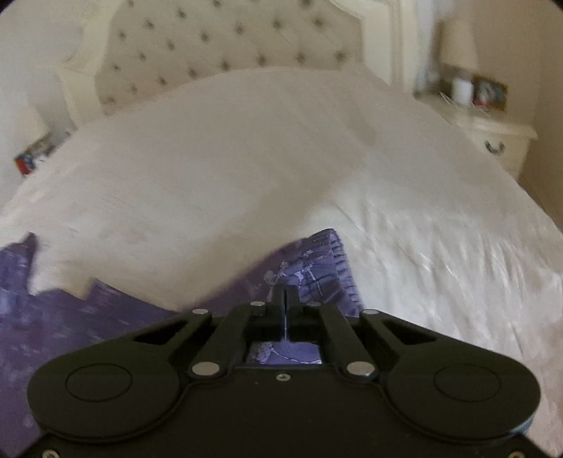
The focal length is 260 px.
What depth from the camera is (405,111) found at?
49.6 cm

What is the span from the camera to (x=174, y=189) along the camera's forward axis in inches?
17.51

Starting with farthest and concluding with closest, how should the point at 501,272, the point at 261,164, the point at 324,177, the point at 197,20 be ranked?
the point at 197,20 > the point at 261,164 > the point at 324,177 > the point at 501,272

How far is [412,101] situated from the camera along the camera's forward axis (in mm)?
540

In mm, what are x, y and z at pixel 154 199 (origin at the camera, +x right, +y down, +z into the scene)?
(-240, -62, 436)

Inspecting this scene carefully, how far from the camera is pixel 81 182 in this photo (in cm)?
56.2

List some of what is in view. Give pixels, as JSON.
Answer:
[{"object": "nightstand", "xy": [492, 130]}, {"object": "ribbed cuff", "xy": [337, 267]}]

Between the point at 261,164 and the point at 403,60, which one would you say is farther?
the point at 403,60

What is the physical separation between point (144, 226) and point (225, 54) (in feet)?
2.670

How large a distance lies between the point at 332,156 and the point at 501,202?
11.34 inches

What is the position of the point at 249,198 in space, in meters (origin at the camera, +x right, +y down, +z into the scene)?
(-0.053, -0.051, 0.384)

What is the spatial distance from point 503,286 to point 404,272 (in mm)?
120

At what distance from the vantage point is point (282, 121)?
1.823 feet

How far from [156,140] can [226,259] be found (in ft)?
1.654

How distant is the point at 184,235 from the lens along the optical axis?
1.160ft

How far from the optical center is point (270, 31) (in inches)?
29.90

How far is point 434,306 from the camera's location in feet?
0.681

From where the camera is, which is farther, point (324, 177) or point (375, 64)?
point (375, 64)
